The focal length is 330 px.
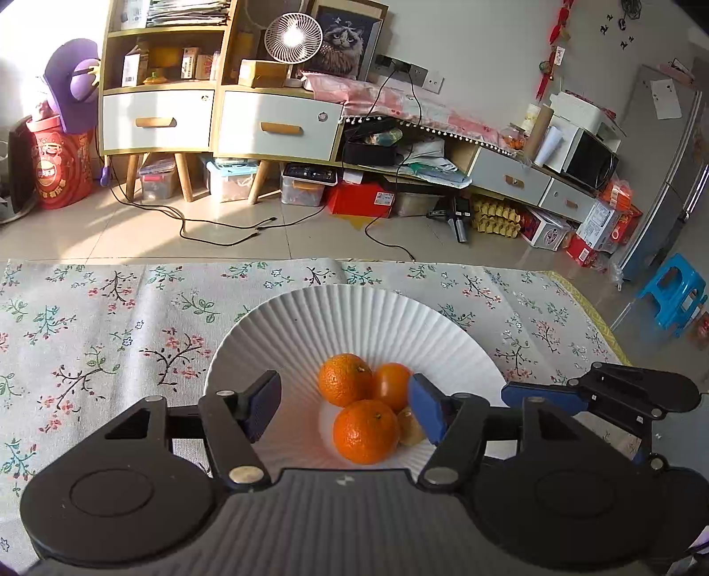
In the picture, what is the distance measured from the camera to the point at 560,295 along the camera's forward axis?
1.412 ft

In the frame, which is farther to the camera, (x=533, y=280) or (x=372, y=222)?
(x=372, y=222)

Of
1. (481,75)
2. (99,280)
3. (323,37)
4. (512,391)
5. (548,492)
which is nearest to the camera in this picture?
(548,492)

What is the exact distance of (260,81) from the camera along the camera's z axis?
2.496 feet

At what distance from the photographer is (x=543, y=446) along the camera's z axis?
0.060 m

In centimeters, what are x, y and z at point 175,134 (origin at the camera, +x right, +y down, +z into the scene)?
(-49.9, -50.0, 79.2)

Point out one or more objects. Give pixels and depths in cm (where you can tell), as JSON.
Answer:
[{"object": "white ribbed plate", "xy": [354, 319], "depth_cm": 25.7}, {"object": "brown kiwi", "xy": [409, 427]}]

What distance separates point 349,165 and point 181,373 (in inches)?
37.62

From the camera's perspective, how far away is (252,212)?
1.022 m

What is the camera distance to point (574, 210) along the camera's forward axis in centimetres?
137.7

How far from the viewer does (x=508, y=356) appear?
12.07 inches

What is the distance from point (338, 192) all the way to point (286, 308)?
930 mm

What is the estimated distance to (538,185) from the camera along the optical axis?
1.224m

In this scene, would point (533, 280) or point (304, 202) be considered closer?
point (533, 280)

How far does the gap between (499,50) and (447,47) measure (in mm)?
266

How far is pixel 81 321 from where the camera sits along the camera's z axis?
21.0 centimetres

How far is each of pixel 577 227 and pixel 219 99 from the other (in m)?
1.820

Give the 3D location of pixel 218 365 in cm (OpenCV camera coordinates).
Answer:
(-7.4, 3.6, 18.1)
